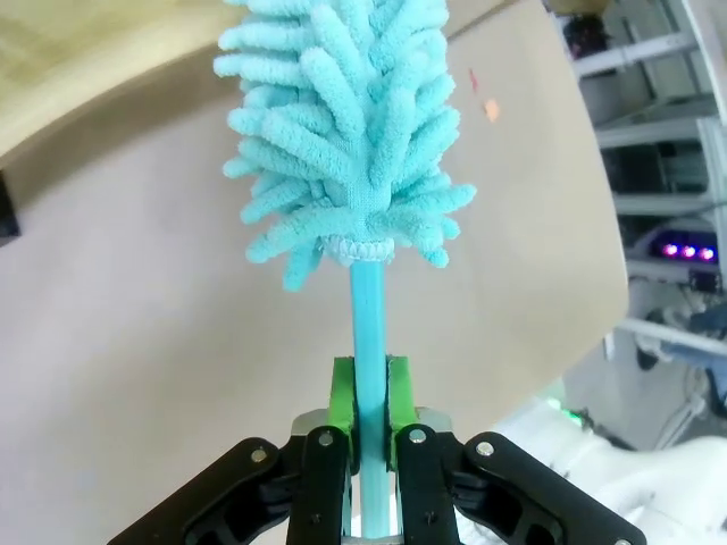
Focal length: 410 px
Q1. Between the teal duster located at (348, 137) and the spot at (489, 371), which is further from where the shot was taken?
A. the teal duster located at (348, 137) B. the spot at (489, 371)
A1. B

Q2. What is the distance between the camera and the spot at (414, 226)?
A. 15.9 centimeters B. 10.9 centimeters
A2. B

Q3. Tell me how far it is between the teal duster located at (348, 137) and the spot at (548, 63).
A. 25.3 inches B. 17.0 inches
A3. B

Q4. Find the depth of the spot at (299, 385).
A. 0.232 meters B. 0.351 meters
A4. B

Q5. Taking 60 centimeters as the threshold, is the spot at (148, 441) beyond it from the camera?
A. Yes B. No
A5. B

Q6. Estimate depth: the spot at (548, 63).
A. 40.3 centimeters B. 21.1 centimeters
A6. A

